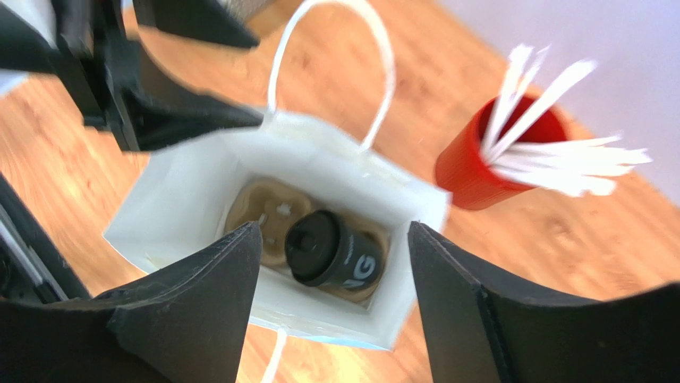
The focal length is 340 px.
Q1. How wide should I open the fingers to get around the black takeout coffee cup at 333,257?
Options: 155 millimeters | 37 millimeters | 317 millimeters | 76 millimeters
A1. 76 millimeters

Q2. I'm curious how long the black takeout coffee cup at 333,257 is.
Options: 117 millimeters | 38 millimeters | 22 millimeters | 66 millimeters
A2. 117 millimeters

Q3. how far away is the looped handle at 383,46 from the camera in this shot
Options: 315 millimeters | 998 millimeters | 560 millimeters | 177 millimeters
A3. 560 millimeters

